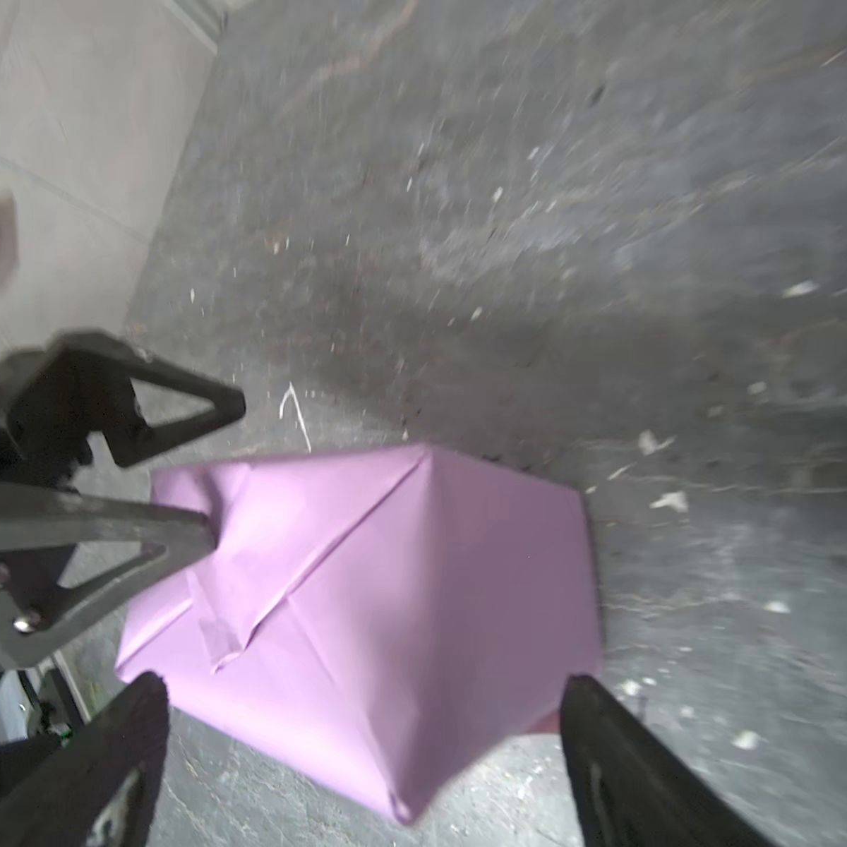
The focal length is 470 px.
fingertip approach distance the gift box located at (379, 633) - 0.02 meters
